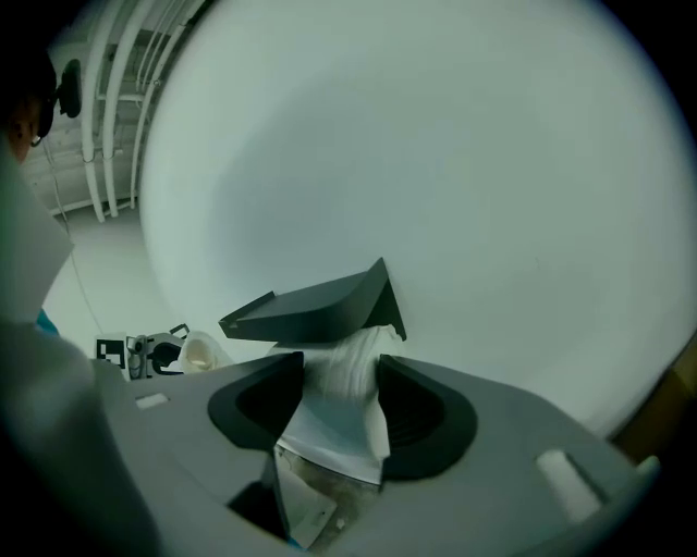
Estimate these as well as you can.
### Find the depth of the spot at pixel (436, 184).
11.4 cm

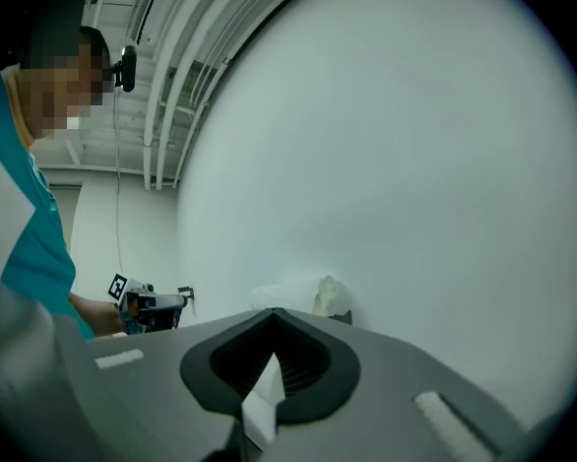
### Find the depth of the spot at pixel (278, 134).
33.3 cm

